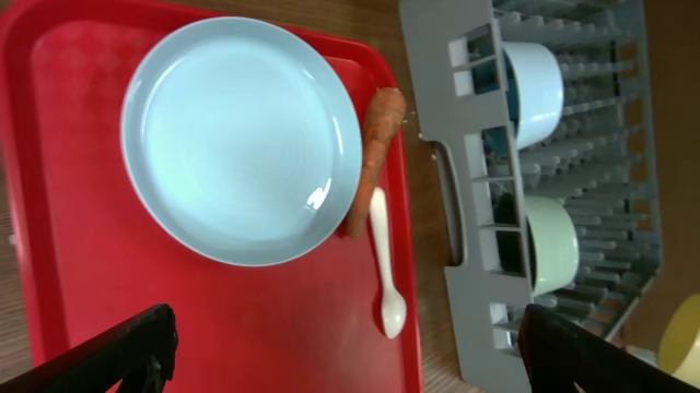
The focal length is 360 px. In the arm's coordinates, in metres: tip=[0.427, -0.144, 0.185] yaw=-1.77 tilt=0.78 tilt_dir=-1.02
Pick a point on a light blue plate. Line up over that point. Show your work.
Light blue plate: at (236, 138)
Going straight down, the gripper lands at: (189, 254)
Offset right in the picture ≈ 0.030 m
Offset up in the picture ≈ 0.088 m
Picture right, in the arm's axes = (cos(yaw), sin(yaw)) = (cos(-1.77), sin(-1.77)) = (-0.198, -0.980)
Picture up, in the arm's axes = (-sin(yaw), cos(yaw)) = (0.980, -0.198)
Move = offset right · picture right + offset up · picture up = 0.030 · (-0.198, -0.980) + 0.088 · (0.980, -0.198) = (0.080, -0.047) m
New position = tip + move = (0.427, -0.144) + (0.080, -0.047) = (0.507, -0.191) m
Distance to move = √(0.080² + (-0.047)²) = 0.093 m
Lined up before moving (within 0.02 m)? 0.093 ≥ 0.02, so no
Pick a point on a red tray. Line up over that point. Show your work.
Red tray: at (66, 218)
Going straight down, the gripper lands at: (189, 254)
Offset right in the picture ≈ -0.070 m
Offset up in the picture ≈ 0.026 m
Picture right, in the arm's axes = (cos(yaw), sin(yaw)) = (cos(-1.77), sin(-1.77)) = (-0.198, -0.980)
Picture up, in the arm's axes = (-sin(yaw), cos(yaw)) = (0.980, -0.198)
Move = offset right · picture right + offset up · picture up = -0.070 · (-0.198, -0.980) + 0.026 · (0.980, -0.198) = (0.039, 0.063) m
New position = tip + move = (0.427, -0.144) + (0.039, 0.063) = (0.466, -0.081) m
Distance to move = √(0.039² + 0.063²) = 0.074 m
Lined up before moving (within 0.02 m)? 0.074 ≥ 0.02, so no
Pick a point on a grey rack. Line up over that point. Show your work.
Grey rack: at (438, 87)
Going straight down, the gripper lands at: (189, 254)
Offset right in the picture ≈ 0.235 m
Offset up in the picture ≈ 0.165 m
Picture right, in the arm's axes = (cos(yaw), sin(yaw)) = (cos(-1.77), sin(-1.77)) = (-0.198, -0.980)
Picture up, in the arm's axes = (-sin(yaw), cos(yaw)) = (0.980, -0.198)
Move = offset right · picture right + offset up · picture up = 0.235 · (-0.198, -0.980) + 0.165 · (0.980, -0.198) = (0.115, -0.263) m
New position = tip + move = (0.427, -0.144) + (0.115, -0.263) = (0.542, -0.407) m
Distance to move = √(0.115² + (-0.263)²) = 0.287 m
Lined up before moving (within 0.02 m)? 0.287 ≥ 0.02, so no
